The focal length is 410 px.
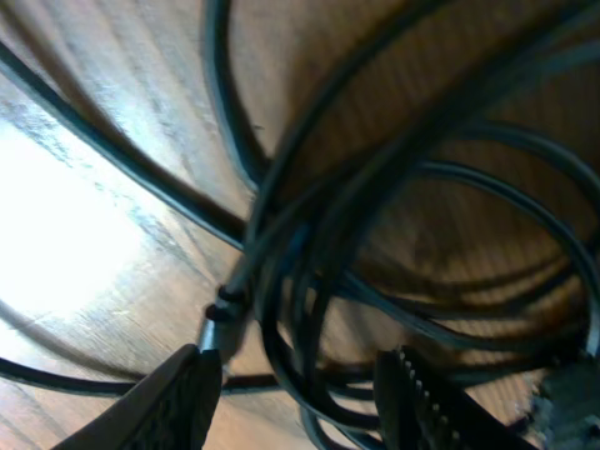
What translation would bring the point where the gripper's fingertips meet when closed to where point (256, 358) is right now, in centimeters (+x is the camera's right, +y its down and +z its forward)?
(-1.3, 1.0, 3.8)

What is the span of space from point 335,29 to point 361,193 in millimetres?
39

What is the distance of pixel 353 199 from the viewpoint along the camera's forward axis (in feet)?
0.34

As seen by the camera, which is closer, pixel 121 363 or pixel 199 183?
pixel 199 183

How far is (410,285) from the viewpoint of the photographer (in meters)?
0.13

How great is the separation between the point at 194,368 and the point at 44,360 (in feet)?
0.25

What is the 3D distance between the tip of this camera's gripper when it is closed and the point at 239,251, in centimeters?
3.6

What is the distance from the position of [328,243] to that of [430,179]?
0.03 meters

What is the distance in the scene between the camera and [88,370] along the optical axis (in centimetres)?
12.8

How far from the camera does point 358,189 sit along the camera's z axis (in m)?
0.10

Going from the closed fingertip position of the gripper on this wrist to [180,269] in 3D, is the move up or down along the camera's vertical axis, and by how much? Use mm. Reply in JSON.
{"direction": "up", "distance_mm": 21}

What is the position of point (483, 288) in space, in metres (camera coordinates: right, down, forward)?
(0.059, 0.020, 0.129)

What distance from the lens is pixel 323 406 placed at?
12.8 centimetres

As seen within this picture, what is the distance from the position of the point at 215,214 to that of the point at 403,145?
0.169ft

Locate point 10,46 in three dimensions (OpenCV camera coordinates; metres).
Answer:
(-0.063, -0.039, 0.087)

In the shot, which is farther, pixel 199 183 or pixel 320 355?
pixel 320 355

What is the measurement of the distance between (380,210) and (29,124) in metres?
0.09

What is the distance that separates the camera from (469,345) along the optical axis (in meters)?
0.13

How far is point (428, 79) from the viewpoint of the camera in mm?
99

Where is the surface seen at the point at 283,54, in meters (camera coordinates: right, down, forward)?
(-0.004, -0.039, 0.093)

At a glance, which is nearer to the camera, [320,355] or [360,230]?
[360,230]

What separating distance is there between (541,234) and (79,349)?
14.5 centimetres

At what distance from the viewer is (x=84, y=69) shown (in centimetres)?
9.0

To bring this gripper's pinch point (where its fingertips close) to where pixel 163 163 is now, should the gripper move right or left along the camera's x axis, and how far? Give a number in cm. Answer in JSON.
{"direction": "left", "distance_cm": 3.3}

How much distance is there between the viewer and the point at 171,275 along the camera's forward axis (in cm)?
11.6
